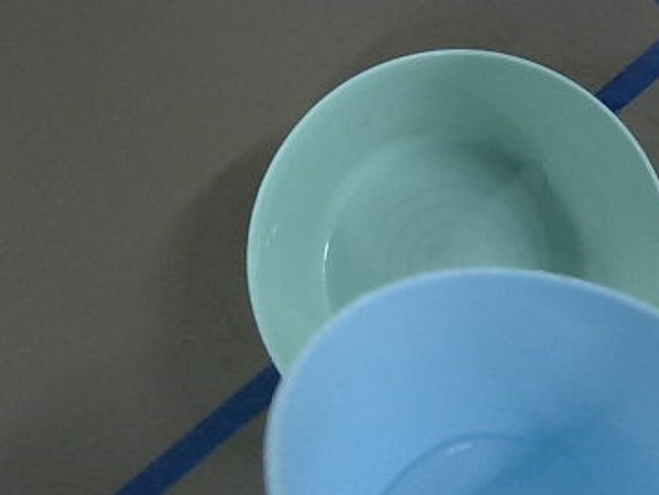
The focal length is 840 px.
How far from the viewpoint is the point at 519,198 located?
0.276m

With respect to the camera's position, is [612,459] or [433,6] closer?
[612,459]

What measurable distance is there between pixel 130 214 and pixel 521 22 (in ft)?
0.494

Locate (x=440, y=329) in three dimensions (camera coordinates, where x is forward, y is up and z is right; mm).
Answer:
(144, -14, 19)

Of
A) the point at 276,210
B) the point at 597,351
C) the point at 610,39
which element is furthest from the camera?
the point at 610,39

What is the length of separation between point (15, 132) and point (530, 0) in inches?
7.33

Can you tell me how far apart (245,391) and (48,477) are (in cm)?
6.9

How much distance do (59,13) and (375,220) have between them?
13.7 cm

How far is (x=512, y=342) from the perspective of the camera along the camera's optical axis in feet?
0.481

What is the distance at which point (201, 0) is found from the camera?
0.998ft

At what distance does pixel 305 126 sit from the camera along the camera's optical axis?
245 mm

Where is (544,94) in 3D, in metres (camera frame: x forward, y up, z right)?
(0.245, 0.046, 0.064)

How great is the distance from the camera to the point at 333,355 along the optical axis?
0.134 metres

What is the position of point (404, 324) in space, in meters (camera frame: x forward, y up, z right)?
(0.142, -0.013, 0.013)

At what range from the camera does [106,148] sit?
0.983 feet

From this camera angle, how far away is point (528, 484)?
158 mm

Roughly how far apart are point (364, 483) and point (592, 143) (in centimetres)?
13.8

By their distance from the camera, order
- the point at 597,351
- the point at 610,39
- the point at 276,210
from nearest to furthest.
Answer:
the point at 597,351 < the point at 276,210 < the point at 610,39

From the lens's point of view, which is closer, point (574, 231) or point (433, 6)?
point (574, 231)

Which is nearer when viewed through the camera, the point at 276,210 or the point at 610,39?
the point at 276,210

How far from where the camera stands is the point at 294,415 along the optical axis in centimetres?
12.7

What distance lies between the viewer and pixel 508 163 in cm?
27.6
